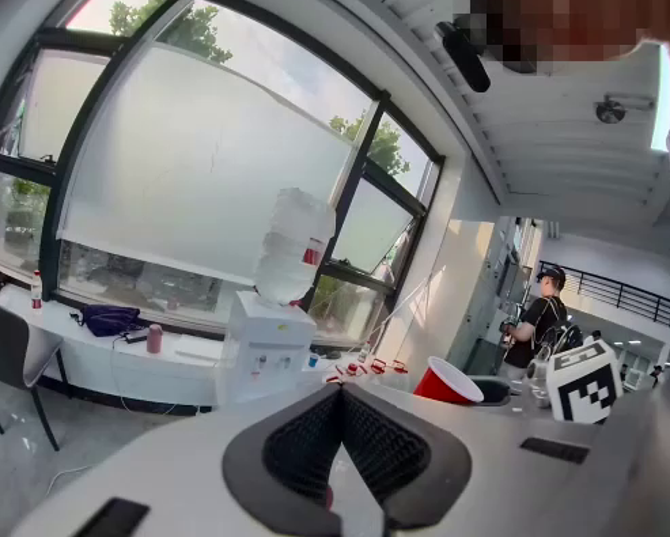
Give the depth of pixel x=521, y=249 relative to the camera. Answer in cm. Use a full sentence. Pixel x=521, y=249 has a depth from the camera of 408.2 centimetres.
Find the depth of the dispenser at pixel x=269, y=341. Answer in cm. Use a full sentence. The dispenser at pixel x=269, y=341 is at a depth of 72.1 centimetres.
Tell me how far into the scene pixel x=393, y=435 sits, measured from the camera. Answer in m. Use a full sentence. From the lens, pixel x=393, y=435 is about 0.062 metres away.
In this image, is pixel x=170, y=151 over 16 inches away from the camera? Yes
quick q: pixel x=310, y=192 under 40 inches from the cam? No
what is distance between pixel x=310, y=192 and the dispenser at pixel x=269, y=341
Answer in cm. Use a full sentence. The direct distance between pixel x=310, y=192 and the dispenser at pixel x=269, y=341 works out to 104.4 centimetres.
